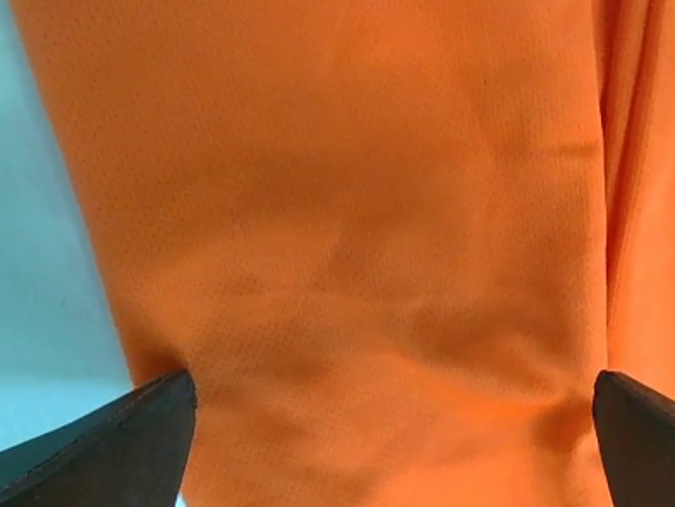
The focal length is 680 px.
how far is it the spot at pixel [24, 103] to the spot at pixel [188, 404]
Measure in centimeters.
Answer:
6.7 centimetres
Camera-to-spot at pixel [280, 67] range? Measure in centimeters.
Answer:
13.2 centimetres
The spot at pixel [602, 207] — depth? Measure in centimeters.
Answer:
15.2 centimetres
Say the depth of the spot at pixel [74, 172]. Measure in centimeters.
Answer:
13.3 centimetres
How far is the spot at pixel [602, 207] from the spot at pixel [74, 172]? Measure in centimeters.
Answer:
11.2 centimetres
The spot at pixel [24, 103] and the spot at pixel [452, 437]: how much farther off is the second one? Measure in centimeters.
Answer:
4.6 centimetres
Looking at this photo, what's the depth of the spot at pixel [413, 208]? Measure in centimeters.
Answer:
14.6 centimetres
